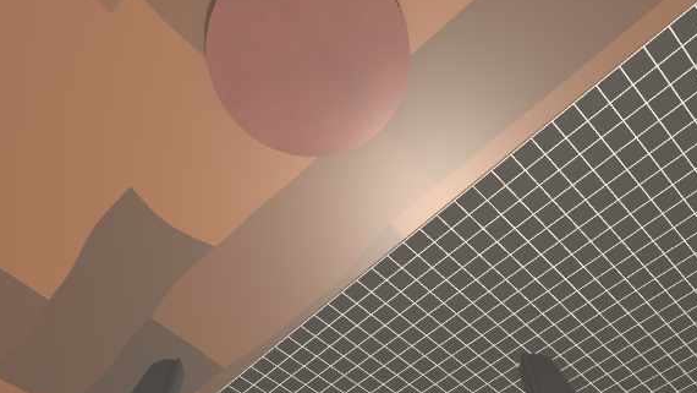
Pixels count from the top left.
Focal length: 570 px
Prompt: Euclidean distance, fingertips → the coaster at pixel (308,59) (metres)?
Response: 0.145 m

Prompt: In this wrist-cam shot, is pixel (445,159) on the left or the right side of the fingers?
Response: Right

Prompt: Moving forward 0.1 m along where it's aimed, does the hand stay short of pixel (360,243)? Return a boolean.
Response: True

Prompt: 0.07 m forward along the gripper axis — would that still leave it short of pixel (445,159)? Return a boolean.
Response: True

